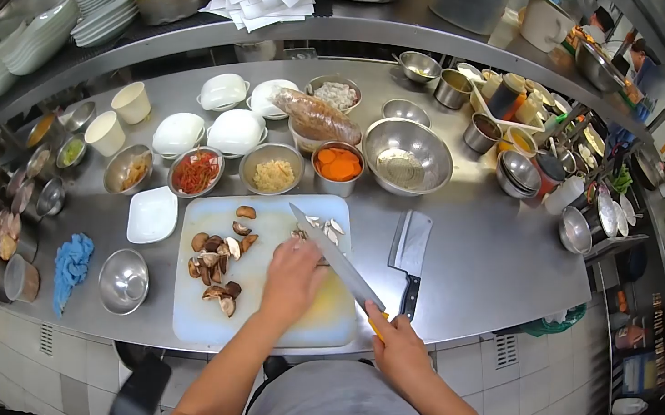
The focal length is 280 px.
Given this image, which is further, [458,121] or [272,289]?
[458,121]

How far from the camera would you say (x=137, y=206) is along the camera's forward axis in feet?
1.973

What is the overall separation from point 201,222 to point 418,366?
0.545 metres

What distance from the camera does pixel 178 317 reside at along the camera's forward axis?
51.6 centimetres

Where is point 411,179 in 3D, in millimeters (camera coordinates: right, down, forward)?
(210, -75, 728)

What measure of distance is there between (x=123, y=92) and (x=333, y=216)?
861 mm

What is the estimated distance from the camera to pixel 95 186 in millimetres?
703

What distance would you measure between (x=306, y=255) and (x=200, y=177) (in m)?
0.395

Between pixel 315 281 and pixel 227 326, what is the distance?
23.0 centimetres

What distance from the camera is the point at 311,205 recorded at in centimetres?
64.8

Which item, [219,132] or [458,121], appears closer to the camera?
[219,132]

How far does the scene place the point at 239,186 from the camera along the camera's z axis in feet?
2.491

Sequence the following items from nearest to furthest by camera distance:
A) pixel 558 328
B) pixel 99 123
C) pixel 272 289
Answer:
pixel 272 289
pixel 99 123
pixel 558 328

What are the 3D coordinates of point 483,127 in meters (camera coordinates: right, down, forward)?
(0.537, -0.294, 0.868)

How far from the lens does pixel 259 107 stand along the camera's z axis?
0.761 meters

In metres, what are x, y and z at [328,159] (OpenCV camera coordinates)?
(-0.008, -0.115, 0.671)

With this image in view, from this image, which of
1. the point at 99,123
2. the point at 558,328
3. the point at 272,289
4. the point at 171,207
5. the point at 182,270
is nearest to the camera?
the point at 272,289

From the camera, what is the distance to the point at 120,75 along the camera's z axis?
1.582 metres

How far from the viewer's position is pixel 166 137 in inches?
27.01

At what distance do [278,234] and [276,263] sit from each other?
0.487 ft

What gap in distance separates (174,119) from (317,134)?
420 mm

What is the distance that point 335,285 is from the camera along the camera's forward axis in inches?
20.19

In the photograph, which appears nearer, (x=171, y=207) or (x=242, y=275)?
(x=242, y=275)
